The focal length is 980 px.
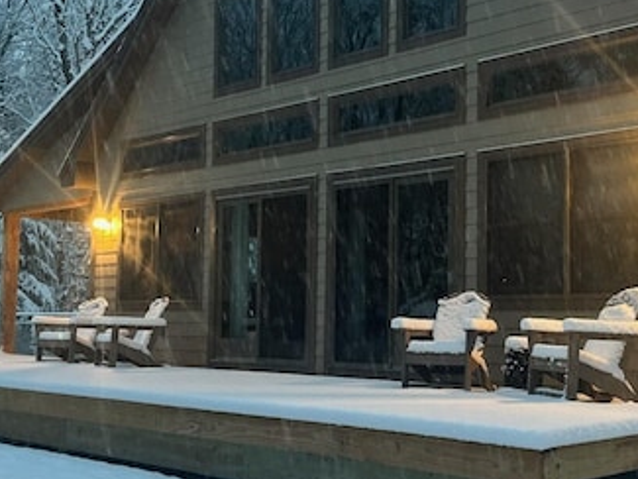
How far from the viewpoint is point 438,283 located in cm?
823

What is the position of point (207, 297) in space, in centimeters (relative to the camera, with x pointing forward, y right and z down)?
(1043, -118, 61)

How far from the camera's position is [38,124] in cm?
1187

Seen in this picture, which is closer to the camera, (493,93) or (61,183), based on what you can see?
(493,93)

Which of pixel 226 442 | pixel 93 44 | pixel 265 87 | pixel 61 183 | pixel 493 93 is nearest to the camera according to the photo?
pixel 226 442

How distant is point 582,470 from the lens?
181 inches

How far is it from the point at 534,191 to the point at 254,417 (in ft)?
9.97

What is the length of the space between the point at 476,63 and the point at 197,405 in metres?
3.71

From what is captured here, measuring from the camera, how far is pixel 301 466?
561cm

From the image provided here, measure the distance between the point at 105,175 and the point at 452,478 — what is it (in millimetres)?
8127

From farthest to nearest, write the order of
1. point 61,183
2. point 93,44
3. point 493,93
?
point 93,44, point 61,183, point 493,93

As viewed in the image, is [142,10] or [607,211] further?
[142,10]

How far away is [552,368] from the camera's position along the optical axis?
6.37 m

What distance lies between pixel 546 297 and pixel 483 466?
119 inches

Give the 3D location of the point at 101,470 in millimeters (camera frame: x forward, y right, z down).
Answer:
(6788, -1483, 1576)

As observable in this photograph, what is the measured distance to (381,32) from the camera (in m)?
8.96

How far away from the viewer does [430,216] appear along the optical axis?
8350mm

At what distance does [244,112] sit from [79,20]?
30.5 ft

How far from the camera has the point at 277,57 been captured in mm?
10036

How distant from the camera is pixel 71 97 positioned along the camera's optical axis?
1159 centimetres

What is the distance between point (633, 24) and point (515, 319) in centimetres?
238

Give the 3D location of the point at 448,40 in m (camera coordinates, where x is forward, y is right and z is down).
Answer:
(8.30, 1.10, -1.70)
